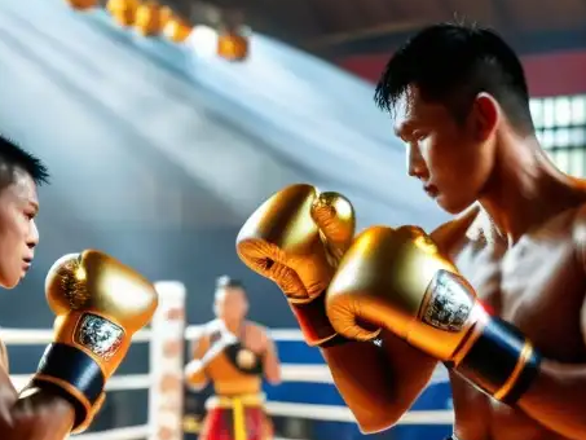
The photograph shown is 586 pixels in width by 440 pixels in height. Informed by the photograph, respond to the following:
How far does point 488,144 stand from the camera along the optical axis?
4.89ft

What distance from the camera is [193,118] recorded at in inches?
406

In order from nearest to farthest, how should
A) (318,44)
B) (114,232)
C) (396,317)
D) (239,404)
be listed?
1. (396,317)
2. (239,404)
3. (318,44)
4. (114,232)

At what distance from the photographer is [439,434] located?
23.1ft

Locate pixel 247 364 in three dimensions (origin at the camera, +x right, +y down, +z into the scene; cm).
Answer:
(-21, 66, 448)

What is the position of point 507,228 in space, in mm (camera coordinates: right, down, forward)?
(346, 14, 1571)

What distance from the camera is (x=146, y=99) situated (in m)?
10.4

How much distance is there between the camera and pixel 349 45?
28.8 feet

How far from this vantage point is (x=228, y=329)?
479 cm

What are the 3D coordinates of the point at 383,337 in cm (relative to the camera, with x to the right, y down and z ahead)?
(16, 21, 174)

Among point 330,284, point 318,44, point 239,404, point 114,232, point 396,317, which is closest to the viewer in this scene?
point 396,317

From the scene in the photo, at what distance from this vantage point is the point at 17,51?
1018 centimetres

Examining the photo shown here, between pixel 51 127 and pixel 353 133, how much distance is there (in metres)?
3.58

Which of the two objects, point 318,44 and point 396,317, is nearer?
point 396,317

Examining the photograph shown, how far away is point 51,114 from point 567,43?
555 centimetres

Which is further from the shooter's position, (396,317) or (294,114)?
(294,114)

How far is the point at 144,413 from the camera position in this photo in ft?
26.0

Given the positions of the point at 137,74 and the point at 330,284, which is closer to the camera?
the point at 330,284

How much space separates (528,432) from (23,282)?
28.3ft

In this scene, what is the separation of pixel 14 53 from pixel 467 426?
9484 millimetres

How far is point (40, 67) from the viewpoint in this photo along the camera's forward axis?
10.4 m

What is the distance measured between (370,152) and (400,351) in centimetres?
732

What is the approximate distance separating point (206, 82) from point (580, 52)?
148 inches
